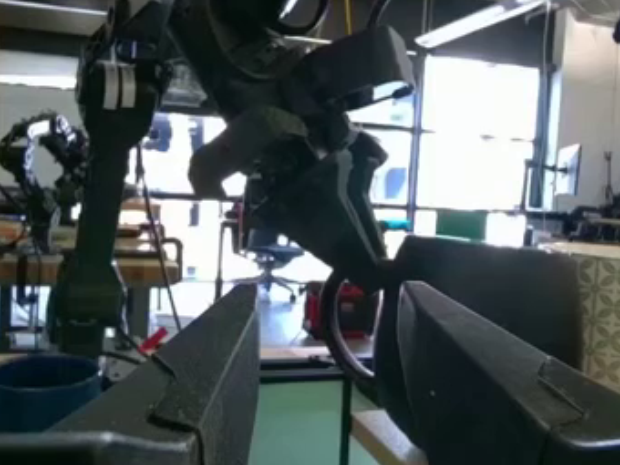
How far away from the viewer does the spot at pixel (460, 61) sit? Report lengths in inches. No need to be exact.
Answer: Close to 184 inches.
Distance of the spot at pixel (506, 314) from camera < 20 inches?
Answer: Yes
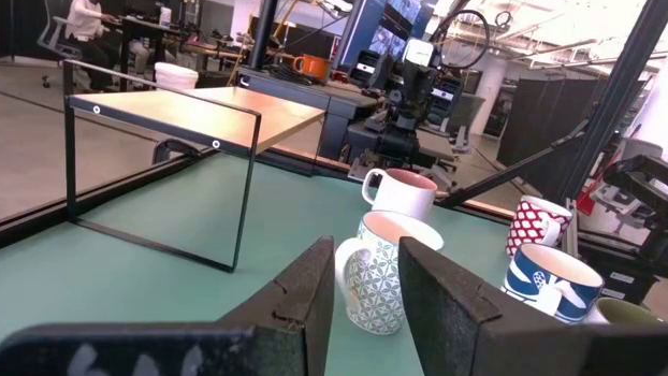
How far away from the viewer does the spot at pixel (436, 81) sit? Report lengths in inches. No need to be exact.
Answer: Close to 21 inches.
Distance of the spot at pixel (86, 159) from camera < 40 inches?
Answer: No
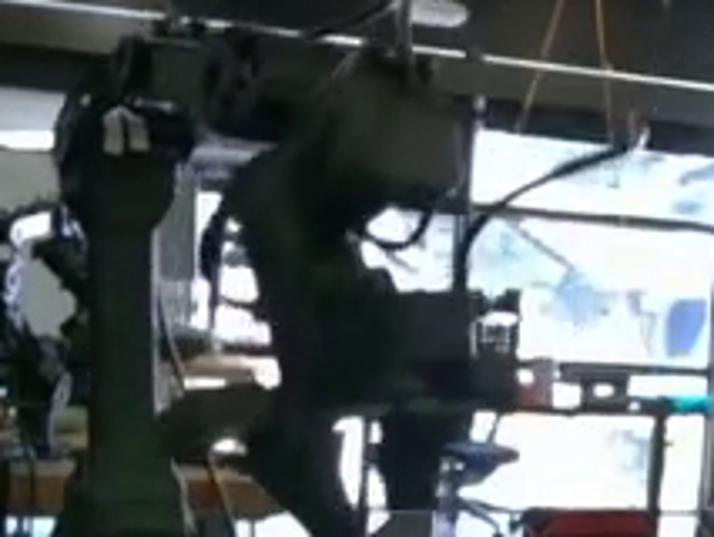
How far away from the viewer does the spot at pixel (41, 75) sit? Report lengths in inches. No need to be exact.
Answer: Close to 181 inches.
Distance of the spot at pixel (310, 186) from camera < 8 inches?
Answer: No
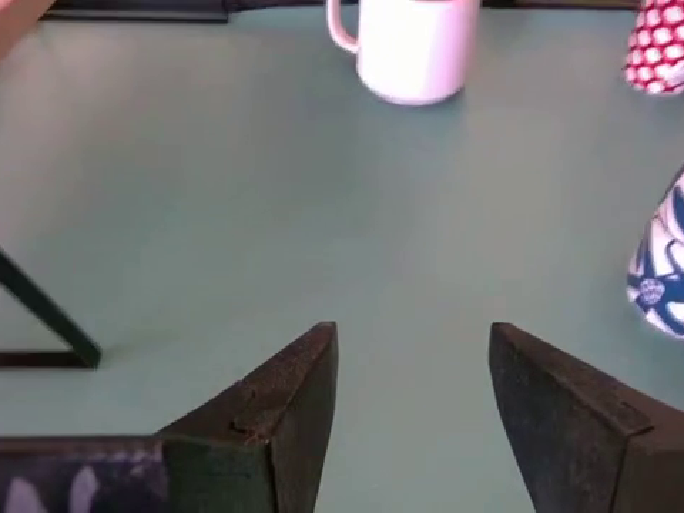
How far away from the viewer does the spot at pixel (549, 442) sit? Report lengths in inches. No need to be exact.
Answer: Close to 3 inches.
Distance of the spot at pixel (428, 355) from camera < 8 inches?
Answer: No
